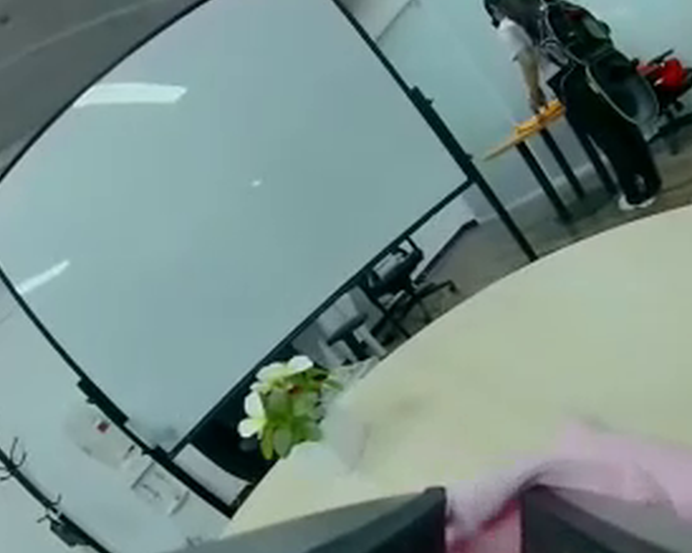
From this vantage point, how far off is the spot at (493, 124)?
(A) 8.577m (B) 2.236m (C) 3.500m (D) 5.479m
(C)
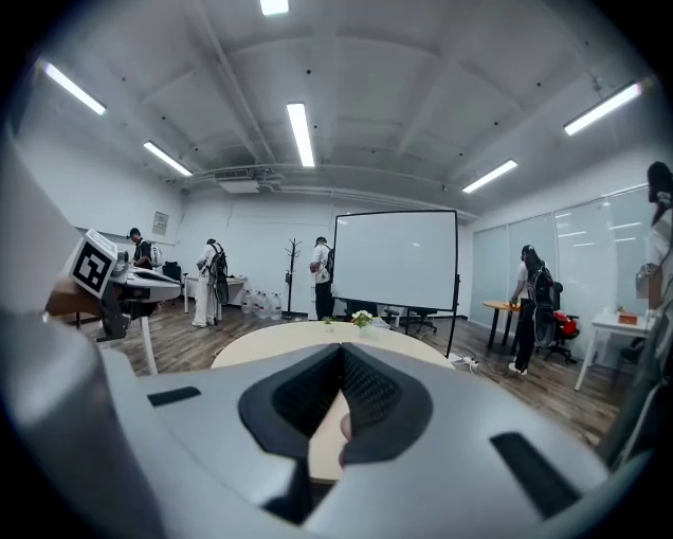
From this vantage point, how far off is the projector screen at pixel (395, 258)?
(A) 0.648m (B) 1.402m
(B)
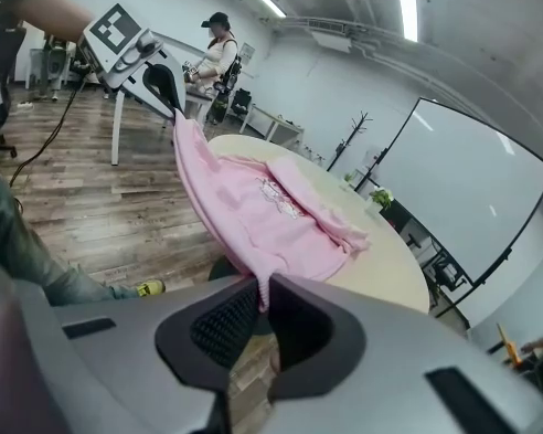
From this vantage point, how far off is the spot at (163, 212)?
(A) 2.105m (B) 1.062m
(B)
